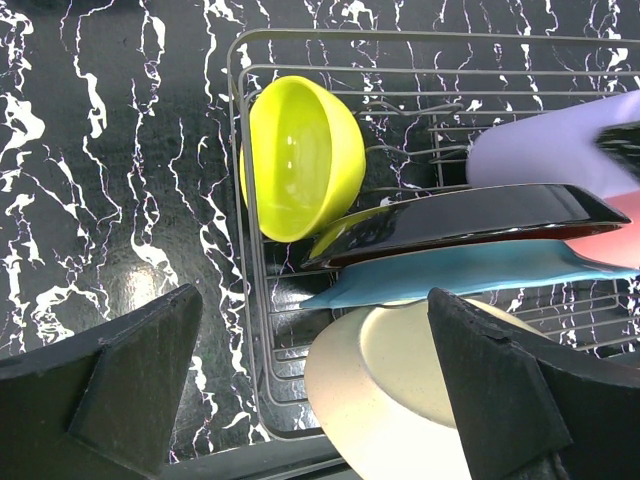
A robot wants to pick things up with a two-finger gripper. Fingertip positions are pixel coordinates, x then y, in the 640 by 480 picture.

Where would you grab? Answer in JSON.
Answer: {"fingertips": [[364, 21], [367, 48]]}

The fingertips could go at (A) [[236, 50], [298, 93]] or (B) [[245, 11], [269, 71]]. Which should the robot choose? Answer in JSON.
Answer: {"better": "B", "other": "slips"}

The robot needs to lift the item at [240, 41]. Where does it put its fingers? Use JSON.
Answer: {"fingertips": [[249, 23], [264, 59]]}

